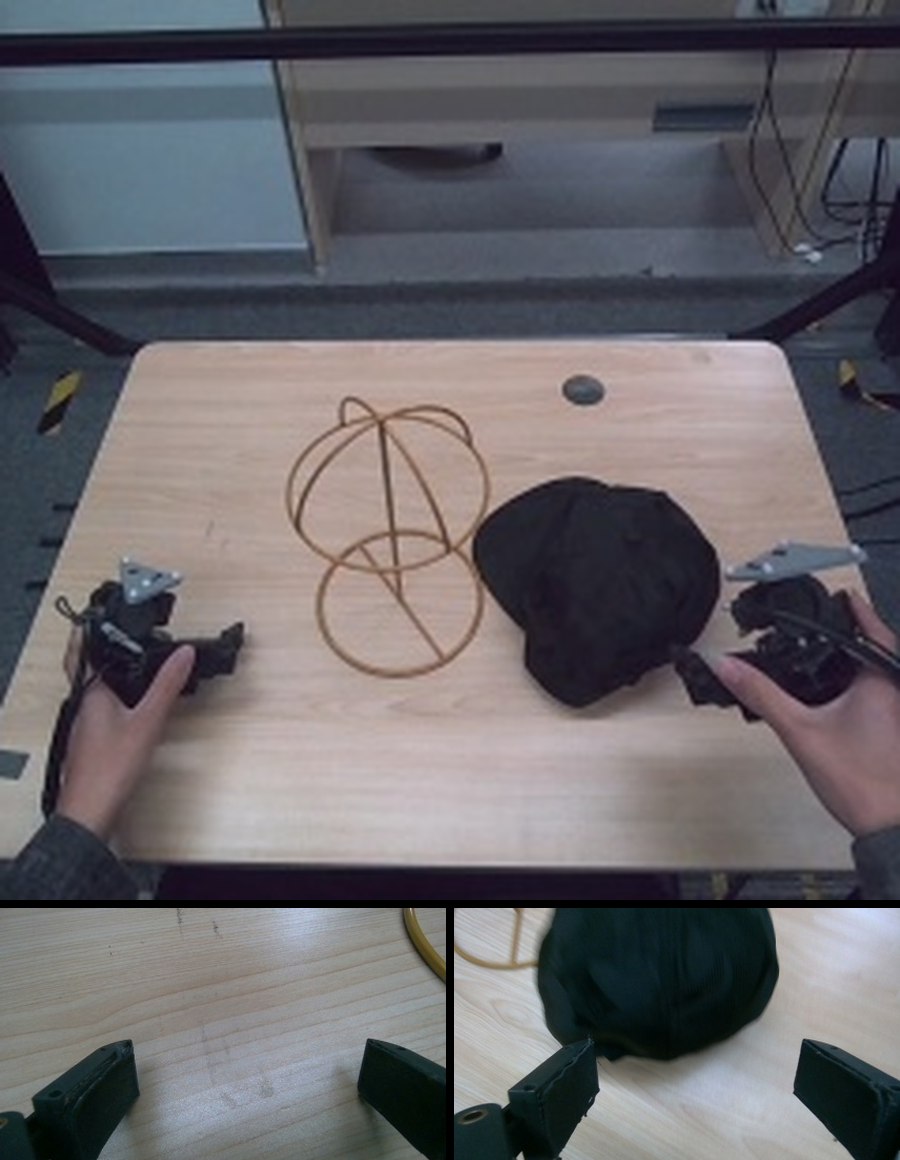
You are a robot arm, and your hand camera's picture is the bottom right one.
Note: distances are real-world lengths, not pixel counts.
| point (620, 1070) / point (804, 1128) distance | 0.18m |
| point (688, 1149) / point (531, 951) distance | 0.27m |
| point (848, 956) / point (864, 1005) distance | 0.07m |
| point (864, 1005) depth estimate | 0.26m |
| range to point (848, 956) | 0.28m |
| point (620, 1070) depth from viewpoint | 0.22m |
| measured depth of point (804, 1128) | 0.21m |
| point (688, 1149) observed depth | 0.20m |
